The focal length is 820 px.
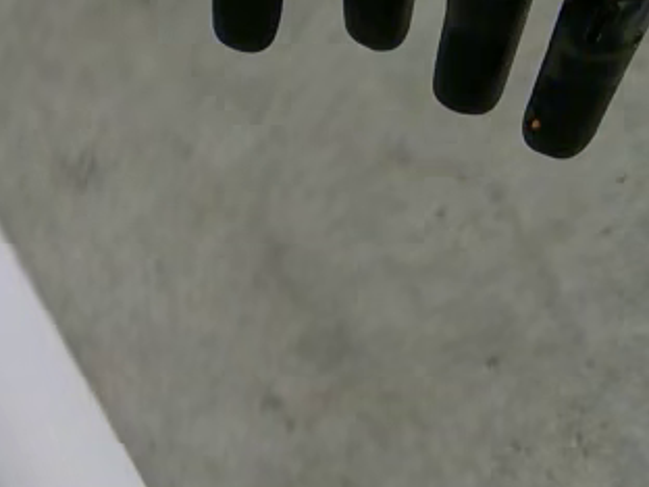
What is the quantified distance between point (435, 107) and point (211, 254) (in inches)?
6.77

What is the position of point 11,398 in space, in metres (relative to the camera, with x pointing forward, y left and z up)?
(0.432, 0.173, -0.085)

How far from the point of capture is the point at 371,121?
0.545 metres

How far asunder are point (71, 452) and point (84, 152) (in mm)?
206

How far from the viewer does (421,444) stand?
54.4 cm

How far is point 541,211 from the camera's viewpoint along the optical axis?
1.774 feet

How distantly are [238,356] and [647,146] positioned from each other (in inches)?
11.31

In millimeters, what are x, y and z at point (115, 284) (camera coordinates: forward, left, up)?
(552, 144, -28)

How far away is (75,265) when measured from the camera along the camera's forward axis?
1.815ft

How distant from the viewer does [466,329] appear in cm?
54.3

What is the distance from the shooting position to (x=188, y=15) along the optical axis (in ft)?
1.806

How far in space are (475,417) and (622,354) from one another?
99mm

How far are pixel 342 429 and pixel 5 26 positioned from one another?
1.173 ft

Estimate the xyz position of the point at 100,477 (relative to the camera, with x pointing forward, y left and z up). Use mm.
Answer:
(482, 137, -144)

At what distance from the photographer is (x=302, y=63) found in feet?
1.795

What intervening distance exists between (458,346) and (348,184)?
5.00 inches

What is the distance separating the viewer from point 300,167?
0.547m

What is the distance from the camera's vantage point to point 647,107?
53.8cm
